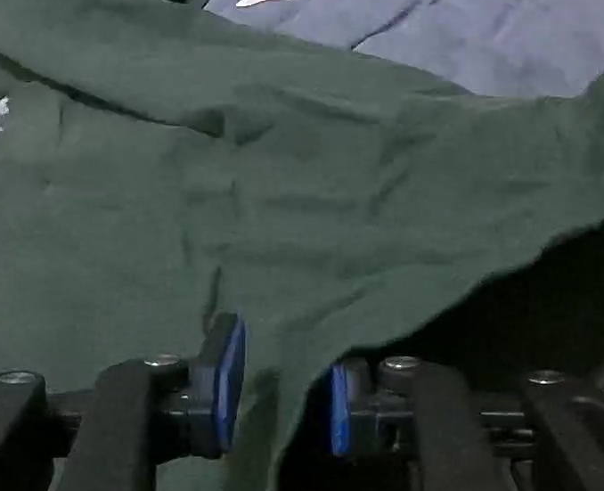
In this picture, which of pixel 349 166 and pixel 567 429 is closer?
pixel 567 429

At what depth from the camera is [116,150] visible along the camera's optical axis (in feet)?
0.940

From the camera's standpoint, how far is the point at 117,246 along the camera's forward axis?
236 millimetres

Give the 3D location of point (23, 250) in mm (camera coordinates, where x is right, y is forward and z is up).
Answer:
(-106, 240, -4)

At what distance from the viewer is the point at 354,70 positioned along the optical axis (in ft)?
0.935

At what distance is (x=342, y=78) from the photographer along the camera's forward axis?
11.07 inches

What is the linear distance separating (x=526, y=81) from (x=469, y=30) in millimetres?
59

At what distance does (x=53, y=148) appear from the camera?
297 millimetres

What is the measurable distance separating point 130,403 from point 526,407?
0.056 metres

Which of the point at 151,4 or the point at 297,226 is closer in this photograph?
the point at 297,226

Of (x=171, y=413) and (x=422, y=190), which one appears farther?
(x=422, y=190)

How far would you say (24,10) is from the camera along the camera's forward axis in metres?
0.383

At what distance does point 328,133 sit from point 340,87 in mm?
40

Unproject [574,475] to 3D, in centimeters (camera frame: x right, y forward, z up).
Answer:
(3.2, 7.0, -2.8)

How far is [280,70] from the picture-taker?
29.6cm

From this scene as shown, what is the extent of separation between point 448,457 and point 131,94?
0.898ft

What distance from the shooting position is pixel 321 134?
248 millimetres
